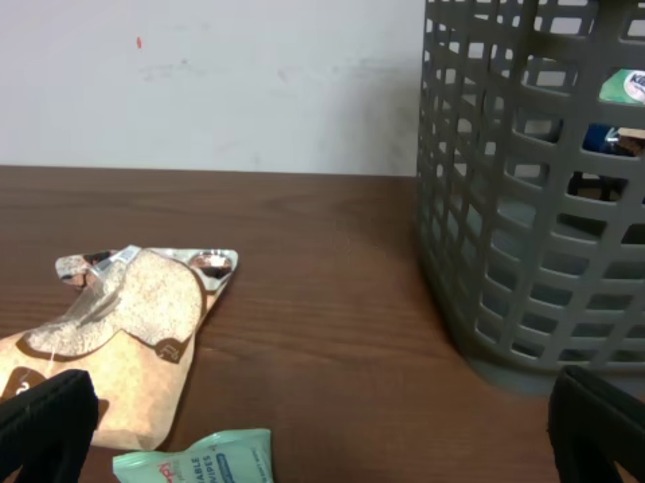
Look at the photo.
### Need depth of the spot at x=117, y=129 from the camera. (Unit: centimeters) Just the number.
57.6

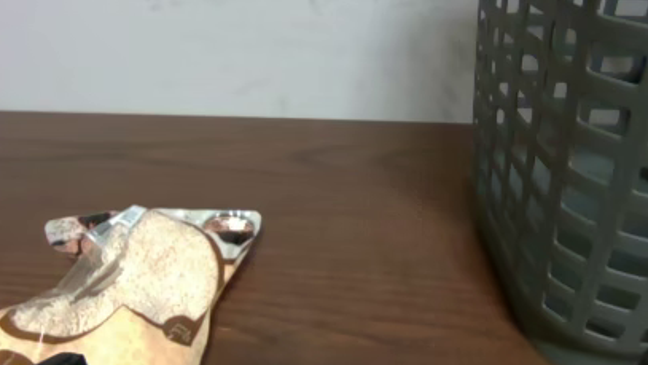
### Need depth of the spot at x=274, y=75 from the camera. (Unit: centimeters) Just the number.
59.5

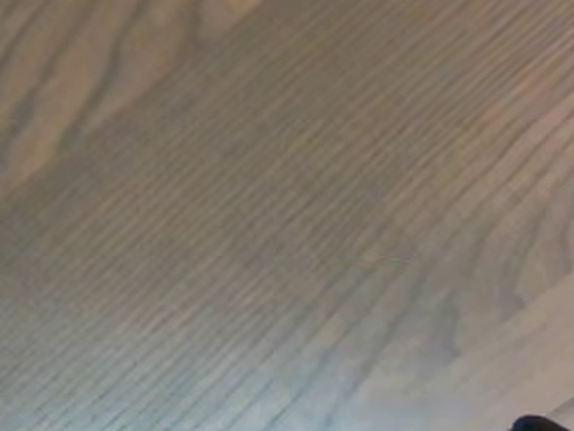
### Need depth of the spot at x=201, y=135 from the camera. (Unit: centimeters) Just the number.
30.8

